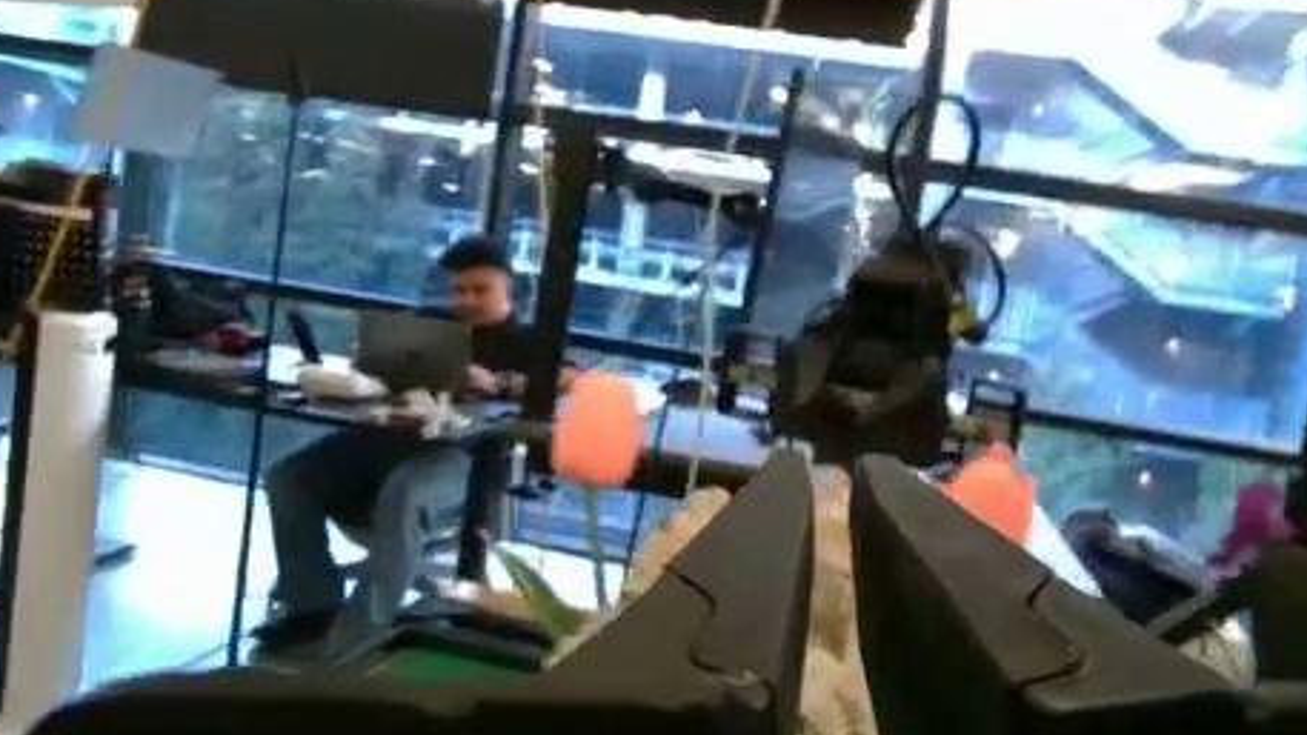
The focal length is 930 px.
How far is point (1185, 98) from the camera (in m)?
3.40
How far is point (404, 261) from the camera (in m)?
3.58
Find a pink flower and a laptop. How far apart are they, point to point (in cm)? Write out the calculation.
Pink flower: pixel (599, 436), depth: about 36.0 cm
Laptop: pixel (413, 353), depth: about 249.6 cm
Gap across the image: about 83.7 cm
Depth gap = 249.6 - 36.0 = 213.6 cm
Total distance = sqrt(gap across the image^2 + depth gap^2) = sqrt(83.7^2 + 213.6^2) = 229.4 cm
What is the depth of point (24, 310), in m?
2.00
